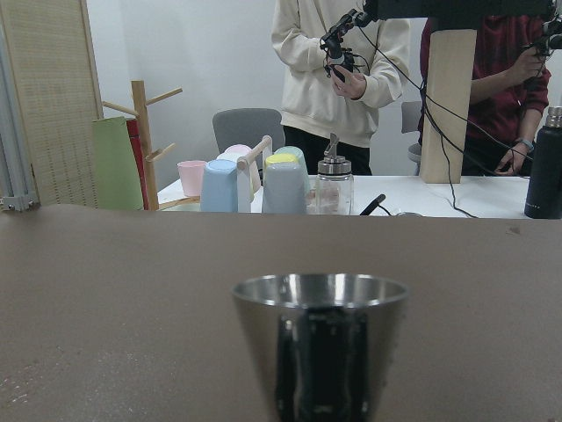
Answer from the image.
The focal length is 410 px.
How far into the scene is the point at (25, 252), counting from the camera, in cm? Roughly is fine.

47 cm.

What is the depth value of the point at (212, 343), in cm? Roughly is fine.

31 cm.

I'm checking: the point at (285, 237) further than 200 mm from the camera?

Yes.

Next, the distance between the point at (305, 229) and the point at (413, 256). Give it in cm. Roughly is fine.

14 cm.

